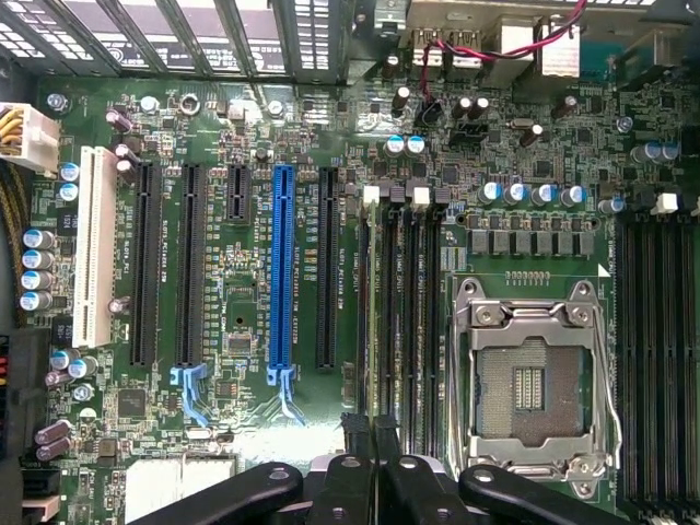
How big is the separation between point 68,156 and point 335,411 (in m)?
0.170

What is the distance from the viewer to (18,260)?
0.189 meters

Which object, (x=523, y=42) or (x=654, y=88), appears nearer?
(x=523, y=42)

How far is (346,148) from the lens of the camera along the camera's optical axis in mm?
204

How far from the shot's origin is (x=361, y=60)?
20.4 cm

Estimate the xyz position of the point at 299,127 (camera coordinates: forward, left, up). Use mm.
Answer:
(204, 24, 66)

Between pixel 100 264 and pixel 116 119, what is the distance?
6.4cm

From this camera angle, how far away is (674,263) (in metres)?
0.208

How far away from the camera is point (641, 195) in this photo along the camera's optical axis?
198 mm

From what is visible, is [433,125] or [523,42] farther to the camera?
[433,125]

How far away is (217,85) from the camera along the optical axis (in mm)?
202

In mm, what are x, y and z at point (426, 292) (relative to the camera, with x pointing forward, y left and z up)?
(202, -36, -12)

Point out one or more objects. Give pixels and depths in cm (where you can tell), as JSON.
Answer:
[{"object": "ram", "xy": [373, 305]}, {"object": "CPU socket", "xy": [529, 383], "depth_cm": 20.1}]

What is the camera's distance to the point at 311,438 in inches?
7.76

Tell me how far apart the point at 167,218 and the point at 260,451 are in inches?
4.53

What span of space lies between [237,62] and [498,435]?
206mm

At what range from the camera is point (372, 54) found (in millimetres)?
200
